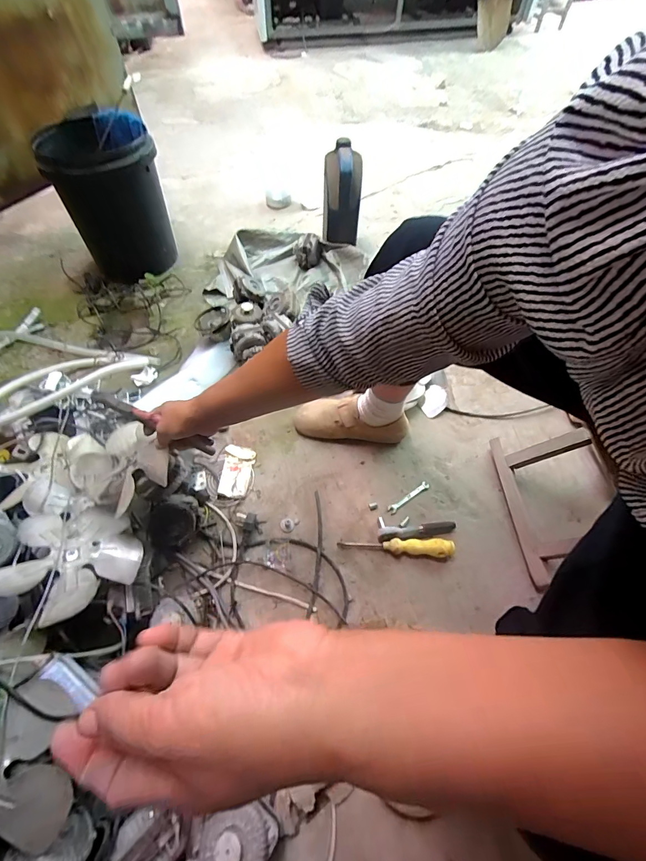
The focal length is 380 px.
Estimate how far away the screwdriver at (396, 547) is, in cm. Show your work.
Opposite edges: (338, 547), (455, 547)
Physical size parallel to the image plane ~ 21.2 cm
Apparent size = 455 - 338 = 117 px
Distance from the camera = focal length * physical size / apparent size = 380 * 21.2 / 117 = 68.9 cm
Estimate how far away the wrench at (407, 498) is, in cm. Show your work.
Opposite edges: (387, 512), (428, 483)
Physical size parallel to the image plane ~ 9.9 cm
Apparent size = sqrt((428 - 387)**2 + (512 - 483)**2) = 50 px
Distance from the camera = focal length * physical size / apparent size = 380 * 9.9 / 50 = 75.2 cm
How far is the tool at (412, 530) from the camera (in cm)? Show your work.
Opposite edges: (377, 536), (456, 528)
Physical size parallel to the image plane ~ 14.7 cm
Apparent size = sqrt((456 - 377)**2 + (536 - 528)**2) = 79 px
Distance from the camera = focal length * physical size / apparent size = 380 * 14.7 / 79 = 70.7 cm
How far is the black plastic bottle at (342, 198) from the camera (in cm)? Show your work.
Opposite edges: (343, 137), (341, 245)
Physical size parallel to the image plane ~ 30.6 cm
Apparent size = sqrt((343 - 341)**2 + (245 - 137)**2) = 108 px
Distance from the camera = focal length * physical size / apparent size = 380 * 30.6 / 108 = 107.7 cm
